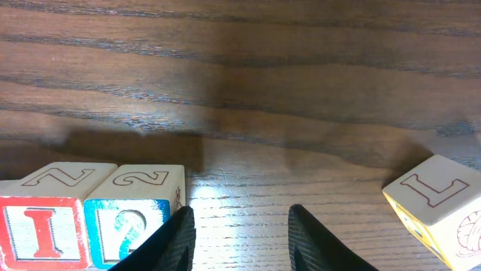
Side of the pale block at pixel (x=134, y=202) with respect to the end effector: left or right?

To grasp the pale block at pixel (x=134, y=202), the jaws have to slide left.

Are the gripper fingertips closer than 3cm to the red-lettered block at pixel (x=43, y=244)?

No

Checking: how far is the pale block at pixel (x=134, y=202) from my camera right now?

The pale block at pixel (x=134, y=202) has a depth from the camera of 8.4cm.

